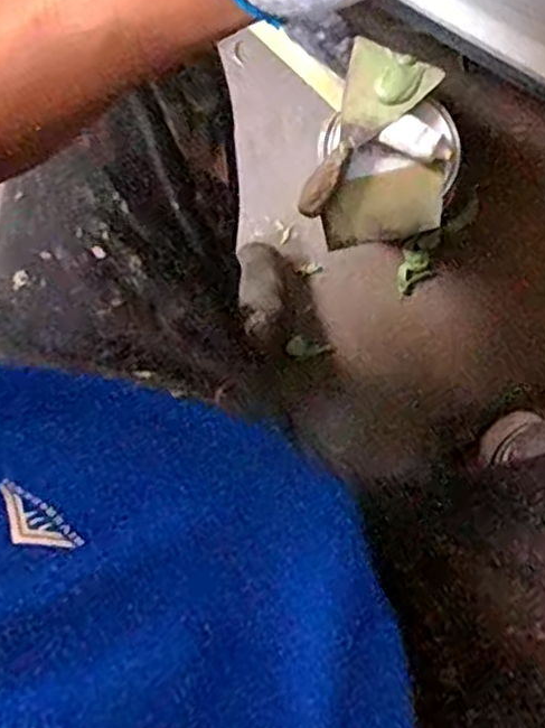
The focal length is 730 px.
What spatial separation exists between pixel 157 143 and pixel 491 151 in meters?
0.457

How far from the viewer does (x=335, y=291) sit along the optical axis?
0.867 meters

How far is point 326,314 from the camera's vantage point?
876 millimetres

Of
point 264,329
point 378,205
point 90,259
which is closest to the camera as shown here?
point 90,259

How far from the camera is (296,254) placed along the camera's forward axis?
0.869 m

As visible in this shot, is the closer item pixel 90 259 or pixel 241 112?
pixel 90 259

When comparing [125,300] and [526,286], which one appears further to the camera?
[526,286]

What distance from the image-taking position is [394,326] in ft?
2.865

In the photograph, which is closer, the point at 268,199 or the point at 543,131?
the point at 543,131

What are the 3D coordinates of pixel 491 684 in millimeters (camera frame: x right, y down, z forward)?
(130, 180, 456)

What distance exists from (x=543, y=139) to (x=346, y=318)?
0.316m

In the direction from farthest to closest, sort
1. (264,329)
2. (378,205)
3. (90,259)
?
1. (264,329)
2. (378,205)
3. (90,259)

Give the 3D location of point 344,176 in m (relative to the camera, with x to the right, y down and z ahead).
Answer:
(0.072, -0.191, 0.714)

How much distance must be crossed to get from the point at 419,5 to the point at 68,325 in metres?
0.399

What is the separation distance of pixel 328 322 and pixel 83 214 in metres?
0.416

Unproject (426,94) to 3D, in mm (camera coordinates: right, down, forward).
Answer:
(158, -278, 704)

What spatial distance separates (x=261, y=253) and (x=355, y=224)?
0.568 ft

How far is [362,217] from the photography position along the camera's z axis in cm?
71.7

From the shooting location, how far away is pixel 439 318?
2.846 ft

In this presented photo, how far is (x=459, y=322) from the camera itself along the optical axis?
86.5cm

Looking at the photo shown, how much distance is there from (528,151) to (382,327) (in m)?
0.273

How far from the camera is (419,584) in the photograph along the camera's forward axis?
483 mm

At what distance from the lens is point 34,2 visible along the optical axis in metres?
0.297
